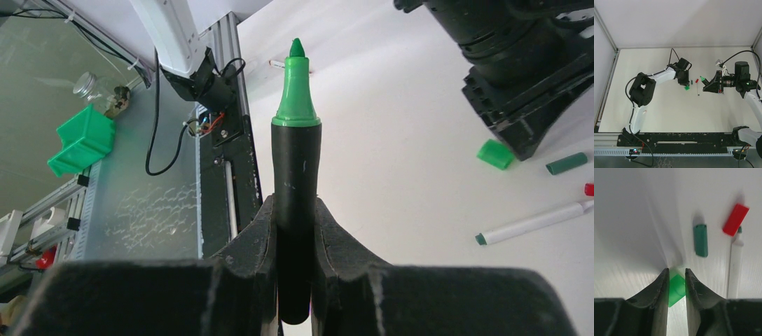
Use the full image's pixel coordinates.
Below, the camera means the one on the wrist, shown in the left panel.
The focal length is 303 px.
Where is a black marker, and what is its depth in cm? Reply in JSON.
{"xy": [296, 175], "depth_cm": 9.4}
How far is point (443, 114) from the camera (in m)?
0.38
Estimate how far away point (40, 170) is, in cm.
174.0
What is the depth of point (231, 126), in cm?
57.1
